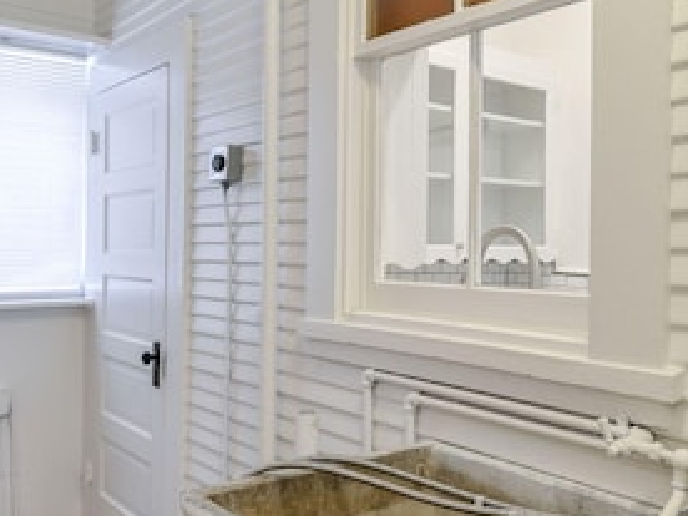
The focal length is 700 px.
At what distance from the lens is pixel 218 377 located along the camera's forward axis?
242 cm

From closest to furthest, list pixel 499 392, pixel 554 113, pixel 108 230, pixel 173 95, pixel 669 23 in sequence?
pixel 669 23
pixel 499 392
pixel 554 113
pixel 173 95
pixel 108 230

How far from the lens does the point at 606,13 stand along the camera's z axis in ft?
3.99

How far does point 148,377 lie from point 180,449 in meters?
0.37

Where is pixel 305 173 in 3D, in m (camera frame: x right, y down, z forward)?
(-0.11, -0.25, 2.05)

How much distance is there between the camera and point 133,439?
2.93 meters

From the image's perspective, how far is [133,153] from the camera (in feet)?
9.68

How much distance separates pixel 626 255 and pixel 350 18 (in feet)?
3.47

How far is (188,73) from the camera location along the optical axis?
2557 millimetres

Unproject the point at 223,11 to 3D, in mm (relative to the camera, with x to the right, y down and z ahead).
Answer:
(-405, -847, 2413)

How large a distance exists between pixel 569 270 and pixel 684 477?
84 centimetres

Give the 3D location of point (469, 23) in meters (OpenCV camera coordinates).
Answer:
(0.29, -0.54, 1.57)

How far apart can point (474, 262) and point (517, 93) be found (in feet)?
2.67

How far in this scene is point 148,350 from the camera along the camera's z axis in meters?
2.77

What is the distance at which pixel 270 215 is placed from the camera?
84.1 inches

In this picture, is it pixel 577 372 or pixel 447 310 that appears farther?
pixel 447 310

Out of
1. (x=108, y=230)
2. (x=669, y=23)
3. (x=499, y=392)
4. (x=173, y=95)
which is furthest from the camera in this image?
(x=108, y=230)

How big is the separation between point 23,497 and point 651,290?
3.01m

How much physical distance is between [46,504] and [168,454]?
102cm

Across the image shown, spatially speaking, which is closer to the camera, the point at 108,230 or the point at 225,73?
the point at 225,73

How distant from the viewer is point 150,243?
9.18 ft

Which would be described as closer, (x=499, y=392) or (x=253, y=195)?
(x=499, y=392)

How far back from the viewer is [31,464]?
3.26m
